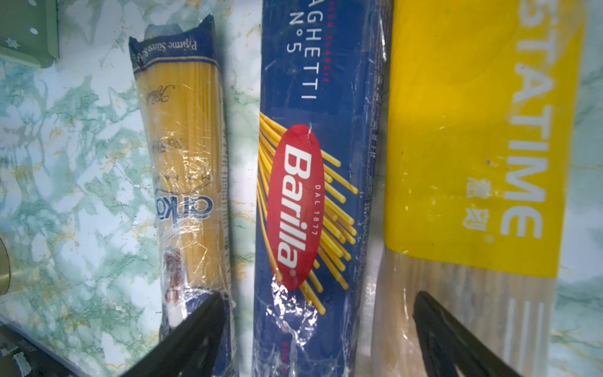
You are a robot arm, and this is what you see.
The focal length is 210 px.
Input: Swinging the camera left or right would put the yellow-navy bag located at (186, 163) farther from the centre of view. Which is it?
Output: right
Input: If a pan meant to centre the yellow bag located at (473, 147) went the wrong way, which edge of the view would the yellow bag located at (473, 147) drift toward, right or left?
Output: right
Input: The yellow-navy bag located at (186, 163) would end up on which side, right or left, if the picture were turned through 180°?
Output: right
